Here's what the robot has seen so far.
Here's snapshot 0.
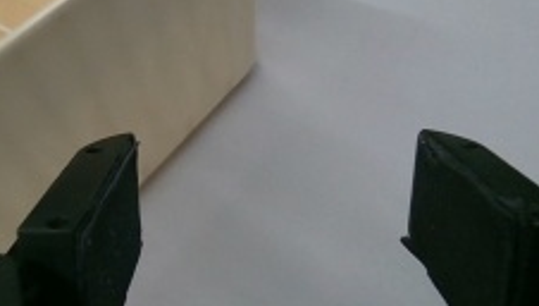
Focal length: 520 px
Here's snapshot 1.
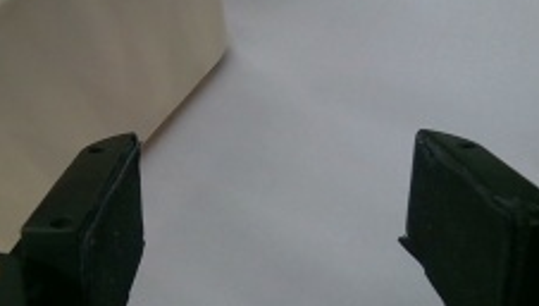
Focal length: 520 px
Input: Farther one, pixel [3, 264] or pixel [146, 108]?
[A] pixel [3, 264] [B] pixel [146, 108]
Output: [B]
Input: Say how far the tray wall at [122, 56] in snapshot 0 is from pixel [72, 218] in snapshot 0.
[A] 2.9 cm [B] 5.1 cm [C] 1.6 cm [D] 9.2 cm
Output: [D]
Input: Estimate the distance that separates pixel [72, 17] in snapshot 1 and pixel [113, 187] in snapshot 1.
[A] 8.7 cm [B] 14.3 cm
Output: [A]
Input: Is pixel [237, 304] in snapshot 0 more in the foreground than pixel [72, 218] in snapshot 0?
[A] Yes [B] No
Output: [B]
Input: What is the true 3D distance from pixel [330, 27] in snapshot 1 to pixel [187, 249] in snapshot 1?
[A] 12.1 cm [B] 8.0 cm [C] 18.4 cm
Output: [A]
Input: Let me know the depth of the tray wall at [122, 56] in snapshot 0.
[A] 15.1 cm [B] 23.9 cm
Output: [A]
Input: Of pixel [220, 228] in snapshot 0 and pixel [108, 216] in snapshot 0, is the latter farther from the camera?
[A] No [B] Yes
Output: [A]
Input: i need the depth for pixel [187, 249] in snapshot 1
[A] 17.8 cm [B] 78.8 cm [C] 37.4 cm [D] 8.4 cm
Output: [A]
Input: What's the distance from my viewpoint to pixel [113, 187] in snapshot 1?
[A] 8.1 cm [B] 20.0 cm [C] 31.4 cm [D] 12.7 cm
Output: [A]
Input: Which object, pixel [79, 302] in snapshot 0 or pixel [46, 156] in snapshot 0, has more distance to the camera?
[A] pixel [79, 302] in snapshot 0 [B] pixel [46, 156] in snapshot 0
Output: [B]
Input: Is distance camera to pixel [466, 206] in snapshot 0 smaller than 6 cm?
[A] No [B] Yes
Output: [A]
